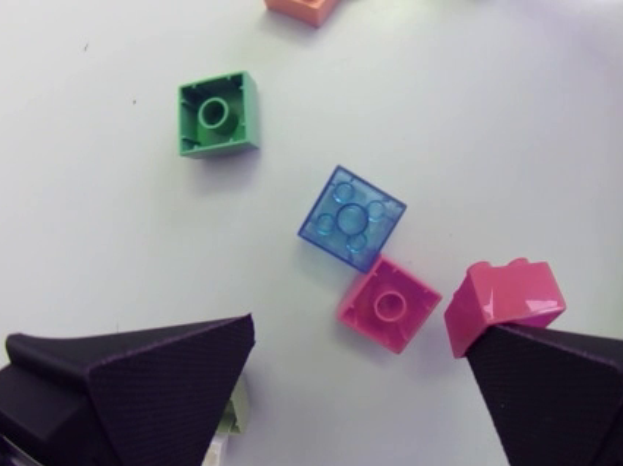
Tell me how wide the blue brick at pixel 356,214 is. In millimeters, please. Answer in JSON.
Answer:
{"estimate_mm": 31}
